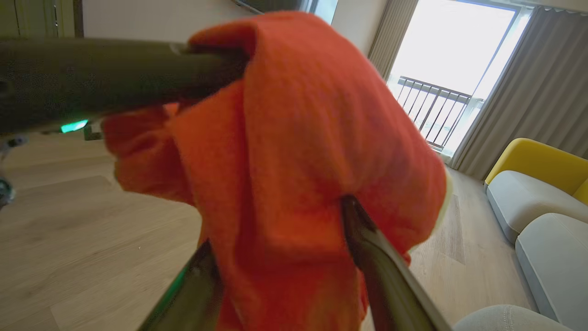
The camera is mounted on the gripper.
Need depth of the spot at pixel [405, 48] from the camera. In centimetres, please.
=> 303.5 cm
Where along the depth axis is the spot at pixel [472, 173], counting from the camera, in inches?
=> 111.0 in
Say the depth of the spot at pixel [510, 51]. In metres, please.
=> 2.494 m
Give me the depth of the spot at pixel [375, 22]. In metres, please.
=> 2.998 m
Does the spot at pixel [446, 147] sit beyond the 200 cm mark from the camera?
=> yes
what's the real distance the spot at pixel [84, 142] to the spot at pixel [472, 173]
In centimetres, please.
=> 371.7 cm
